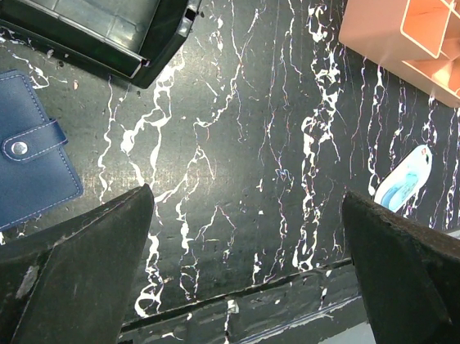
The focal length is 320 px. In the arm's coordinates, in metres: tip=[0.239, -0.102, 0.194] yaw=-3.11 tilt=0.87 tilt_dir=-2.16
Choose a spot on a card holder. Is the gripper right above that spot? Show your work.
Card holder: at (26, 156)
Going straight down, the gripper lands at: (138, 138)
Error right in the picture ≈ -0.087 m
Error up in the picture ≈ -0.001 m
Picture right, in the arm's axes = (cos(yaw), sin(yaw)) = (cos(-3.11), sin(-3.11)) = (-1.000, -0.032)
Picture up, in the arm's axes = (-sin(yaw), cos(yaw)) = (0.032, -1.000)
Move = error right * picture right + error up * picture up = -0.087 * (-1.000, -0.032) + (-0.001) * (0.032, -1.000) = (0.087, 0.004) m
New position = tip + move = (0.239, -0.102) + (0.087, 0.004) = (0.326, -0.098) m
Length of the move = sqrt(0.087^2 + 0.004^2) = 0.087 m
Lined up (within 0.02 m)? 0.087 >= 0.02, so no
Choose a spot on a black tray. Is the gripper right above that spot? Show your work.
Black tray: at (92, 9)
Going straight down, the gripper lands at: (138, 138)
Error right in the picture ≈ -0.031 m
Error up in the picture ≈ 0.110 m
Picture right, in the arm's axes = (cos(yaw), sin(yaw)) = (cos(-3.11), sin(-3.11)) = (-1.000, -0.032)
Picture up, in the arm's axes = (-sin(yaw), cos(yaw)) = (0.032, -1.000)
Move = error right * picture right + error up * picture up = -0.031 * (-1.000, -0.032) + 0.110 * (0.032, -1.000) = (0.035, -0.109) m
New position = tip + move = (0.239, -0.102) + (0.035, -0.109) = (0.274, -0.211) m
Length of the move = sqrt(0.035^2 + (-0.109)^2) = 0.114 m
Lined up (within 0.02 m)? 0.114 >= 0.02, so no
